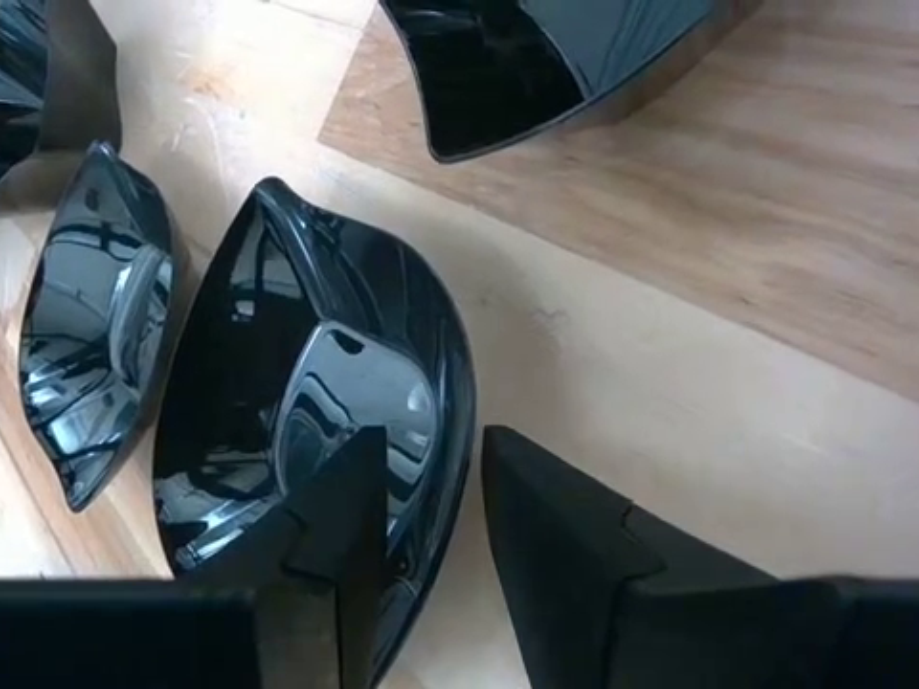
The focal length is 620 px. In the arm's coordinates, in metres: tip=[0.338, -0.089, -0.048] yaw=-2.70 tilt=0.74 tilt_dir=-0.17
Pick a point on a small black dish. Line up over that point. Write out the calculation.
Small black dish: at (609, 56)
Where the gripper would land: (440, 458)
Error right in the picture ≈ 0.026 m
Error up in the picture ≈ 0.072 m
Picture right, in the arm's axes = (cos(yaw), sin(yaw)) = (cos(-2.70), sin(-2.70)) = (-0.904, -0.427)
Picture up, in the arm's axes = (-sin(yaw), cos(yaw)) = (0.427, -0.904)
Move = error right × picture right + error up × picture up = 0.026 × (-0.904, -0.427) + 0.072 × (0.427, -0.904) = (0.007, -0.076) m
New position = tip + move = (0.338, -0.089) + (0.007, -0.076) = (0.345, -0.165) m
Length of the move = √(0.007² + (-0.076)²) = 0.076 m
Lined up before the move (within 0.02 m)? 0.076 ≥ 0.02, so no
